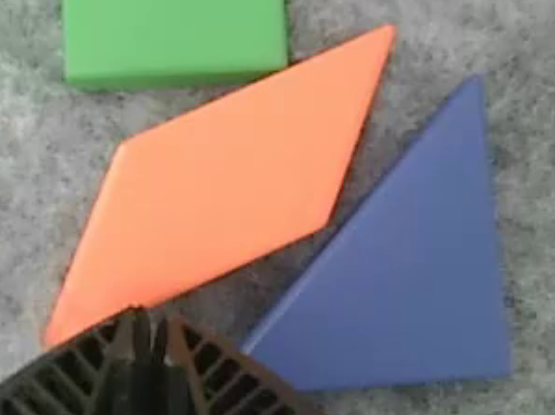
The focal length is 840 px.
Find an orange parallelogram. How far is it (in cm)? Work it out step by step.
Location: (238, 176)
Opposite edges: (185, 113), (252, 260)
Span in the image = sqrt((252 - 185)**2 + (260 - 113)**2) = 162 px
Actual span ~ 2.6 cm
Distance = focal length * actual span / span in the image = 840 * 2.6 / 162 = 13.5 cm
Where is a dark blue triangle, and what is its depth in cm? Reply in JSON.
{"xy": [400, 304], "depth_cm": 13.2}
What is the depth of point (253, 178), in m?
0.134
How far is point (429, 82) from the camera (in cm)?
14.6
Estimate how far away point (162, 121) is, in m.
0.143
